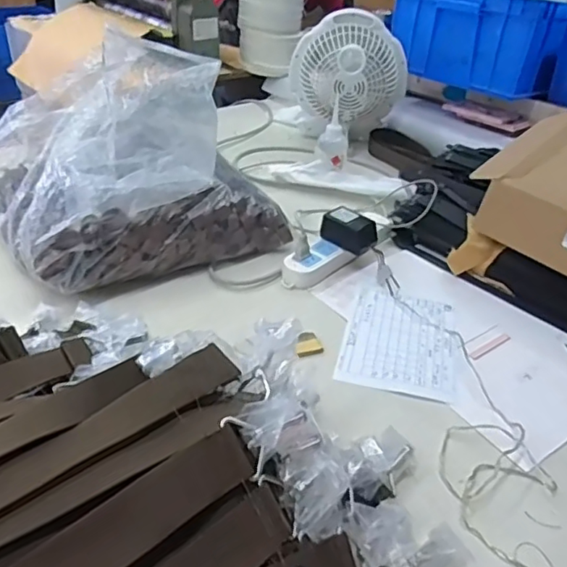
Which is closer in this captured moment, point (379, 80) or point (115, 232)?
point (115, 232)

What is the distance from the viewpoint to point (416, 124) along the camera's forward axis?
125.9 cm

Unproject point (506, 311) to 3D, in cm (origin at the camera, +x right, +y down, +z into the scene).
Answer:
(31.4, 3.8, 79.8)

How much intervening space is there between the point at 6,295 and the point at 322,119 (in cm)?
76.2

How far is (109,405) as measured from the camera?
0.443 m

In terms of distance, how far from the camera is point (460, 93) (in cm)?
134.2

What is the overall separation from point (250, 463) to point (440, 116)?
3.584 feet

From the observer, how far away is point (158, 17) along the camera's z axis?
5.175 ft

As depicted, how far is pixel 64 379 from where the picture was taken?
509mm

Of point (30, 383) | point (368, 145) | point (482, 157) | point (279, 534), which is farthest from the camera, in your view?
point (368, 145)

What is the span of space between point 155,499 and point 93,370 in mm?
153

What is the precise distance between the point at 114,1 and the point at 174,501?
174.6 cm

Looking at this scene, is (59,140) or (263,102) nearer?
(59,140)

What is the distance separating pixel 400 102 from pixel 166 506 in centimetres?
110.4

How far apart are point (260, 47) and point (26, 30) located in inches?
31.34

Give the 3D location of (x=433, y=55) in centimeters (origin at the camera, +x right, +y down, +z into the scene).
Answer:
(34.7, -52.9, 127.1)

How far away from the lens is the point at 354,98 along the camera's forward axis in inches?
45.96

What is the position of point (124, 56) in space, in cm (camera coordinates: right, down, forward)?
(-21.6, -30.8, 75.7)

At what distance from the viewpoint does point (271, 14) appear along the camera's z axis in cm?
148.0

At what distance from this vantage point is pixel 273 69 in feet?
4.866

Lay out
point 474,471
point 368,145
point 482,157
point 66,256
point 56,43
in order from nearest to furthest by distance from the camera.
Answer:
point 474,471 → point 66,256 → point 482,157 → point 368,145 → point 56,43

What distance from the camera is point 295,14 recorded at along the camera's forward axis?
4.928ft
